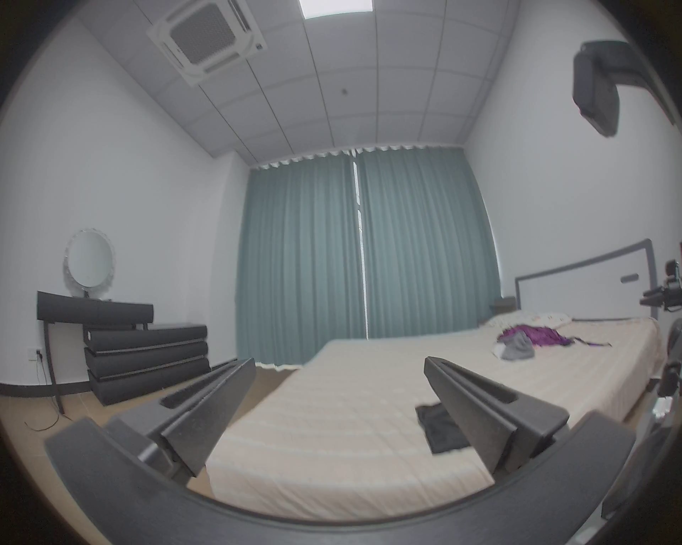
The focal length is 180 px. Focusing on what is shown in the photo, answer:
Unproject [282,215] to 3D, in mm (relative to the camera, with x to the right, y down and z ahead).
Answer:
(-754, -744, 2302)

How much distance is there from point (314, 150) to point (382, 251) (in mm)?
1780

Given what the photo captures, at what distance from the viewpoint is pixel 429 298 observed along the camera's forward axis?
6.211 feet

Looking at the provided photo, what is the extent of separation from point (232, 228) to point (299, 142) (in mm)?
1472

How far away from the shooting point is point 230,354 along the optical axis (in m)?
1.94

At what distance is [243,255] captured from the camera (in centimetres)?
228.7

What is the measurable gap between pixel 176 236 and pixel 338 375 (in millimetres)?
2234

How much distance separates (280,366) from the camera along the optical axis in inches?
78.12

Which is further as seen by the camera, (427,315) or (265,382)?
(427,315)

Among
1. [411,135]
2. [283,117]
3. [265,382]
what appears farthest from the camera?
[411,135]

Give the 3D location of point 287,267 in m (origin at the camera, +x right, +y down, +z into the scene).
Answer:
(-0.628, -0.060, 2.161)

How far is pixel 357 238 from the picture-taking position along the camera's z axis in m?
2.10

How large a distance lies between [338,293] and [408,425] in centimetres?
167.7

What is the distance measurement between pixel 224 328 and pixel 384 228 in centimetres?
222.1

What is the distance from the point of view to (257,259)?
2.25 metres

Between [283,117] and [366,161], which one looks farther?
[366,161]

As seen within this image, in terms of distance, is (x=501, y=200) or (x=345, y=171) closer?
(x=501, y=200)

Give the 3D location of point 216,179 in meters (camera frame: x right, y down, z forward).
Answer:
(-1.673, -1.264, 2.044)

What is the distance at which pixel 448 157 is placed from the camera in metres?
2.12

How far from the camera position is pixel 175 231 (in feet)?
5.36

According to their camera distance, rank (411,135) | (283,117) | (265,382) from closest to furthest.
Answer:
(265,382)
(283,117)
(411,135)

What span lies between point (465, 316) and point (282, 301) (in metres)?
2.11

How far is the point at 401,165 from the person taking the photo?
2.20 metres
